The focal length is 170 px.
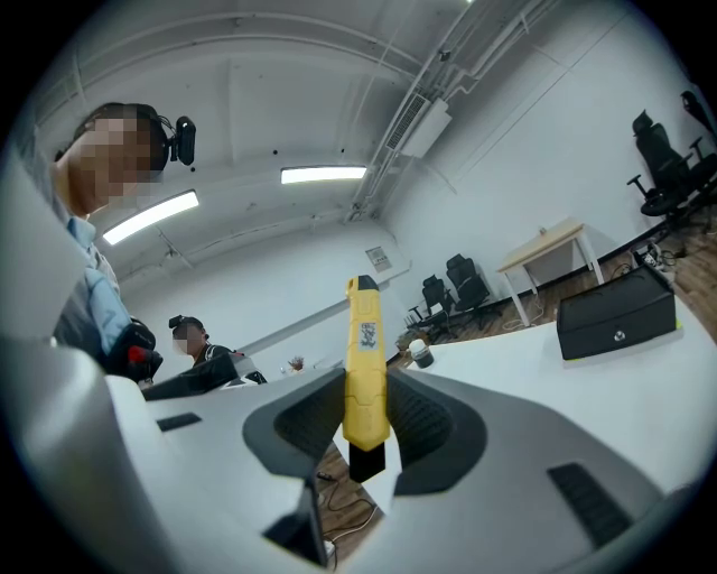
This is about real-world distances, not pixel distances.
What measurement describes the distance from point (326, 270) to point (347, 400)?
297.9 cm

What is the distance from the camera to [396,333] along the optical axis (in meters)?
3.18

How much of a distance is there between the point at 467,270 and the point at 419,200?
5.122 ft

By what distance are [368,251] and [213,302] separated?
294.3 centimetres

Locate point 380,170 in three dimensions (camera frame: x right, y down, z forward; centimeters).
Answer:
(28.4, -196.9, 260.7)

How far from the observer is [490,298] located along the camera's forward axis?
2437 millimetres

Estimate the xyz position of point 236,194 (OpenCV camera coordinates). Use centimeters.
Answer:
(-172.5, -120.9, 179.7)

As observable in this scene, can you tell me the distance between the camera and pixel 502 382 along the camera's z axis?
29.5 centimetres

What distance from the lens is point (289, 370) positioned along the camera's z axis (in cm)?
225.6

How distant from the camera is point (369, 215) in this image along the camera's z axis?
3.82 metres

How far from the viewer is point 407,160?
103.75 inches

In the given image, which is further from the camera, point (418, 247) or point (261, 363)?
point (418, 247)

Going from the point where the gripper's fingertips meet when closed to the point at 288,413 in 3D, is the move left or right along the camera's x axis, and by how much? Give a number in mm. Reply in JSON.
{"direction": "left", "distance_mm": 27}

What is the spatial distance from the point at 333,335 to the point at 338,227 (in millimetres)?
2178

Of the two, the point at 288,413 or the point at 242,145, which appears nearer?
the point at 288,413

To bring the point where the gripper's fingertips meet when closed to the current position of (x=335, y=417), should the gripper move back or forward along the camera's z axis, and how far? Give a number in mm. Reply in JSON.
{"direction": "back", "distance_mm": 22}

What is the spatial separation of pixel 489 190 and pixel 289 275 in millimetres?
3332

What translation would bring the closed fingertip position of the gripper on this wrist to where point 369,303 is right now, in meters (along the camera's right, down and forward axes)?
(0.011, -0.038, 0.020)

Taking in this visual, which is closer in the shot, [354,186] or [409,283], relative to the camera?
[354,186]

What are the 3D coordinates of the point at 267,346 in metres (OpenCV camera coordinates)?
(-1.474, 0.967, 2.258)

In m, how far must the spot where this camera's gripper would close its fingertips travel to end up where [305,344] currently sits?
2.72

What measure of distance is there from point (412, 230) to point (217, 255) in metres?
3.65

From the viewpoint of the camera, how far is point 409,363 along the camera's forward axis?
8.193 ft

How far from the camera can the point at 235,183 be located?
1.56 meters

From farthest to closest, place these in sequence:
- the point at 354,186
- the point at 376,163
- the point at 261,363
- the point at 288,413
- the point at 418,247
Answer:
the point at 418,247
the point at 354,186
the point at 376,163
the point at 261,363
the point at 288,413

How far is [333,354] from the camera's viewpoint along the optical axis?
260.3 centimetres

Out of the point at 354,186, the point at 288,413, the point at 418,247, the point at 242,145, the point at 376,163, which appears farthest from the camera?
the point at 418,247
